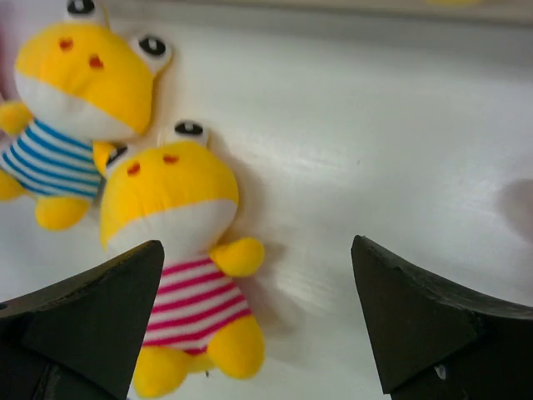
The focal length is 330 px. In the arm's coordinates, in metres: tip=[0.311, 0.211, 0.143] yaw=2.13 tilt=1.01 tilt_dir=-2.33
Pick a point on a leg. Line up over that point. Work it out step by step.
Leg: at (236, 349)
Where the gripper would land: (320, 238)
Error right in the image ≈ -0.051 m
Error up in the image ≈ -0.077 m
Image right, in the arm's axes = (cos(yaw), sin(yaw)) = (cos(2.13), sin(2.13)) = (-0.531, 0.848)
Image up, in the arm's axes = (-sin(yaw), cos(yaw)) = (-0.848, -0.531)
Move = error right × image right + error up × image up = -0.051 × (-0.531, 0.848) + (-0.077) × (-0.848, -0.531) = (0.092, -0.002) m
Goal = tip + move = (0.311, 0.211) + (0.092, -0.002) = (0.403, 0.209) m
Distance to move = √(0.092² + (-0.002)²) = 0.092 m
Lined up before moving (within 0.02 m)? 0.092 ≥ 0.02, so no
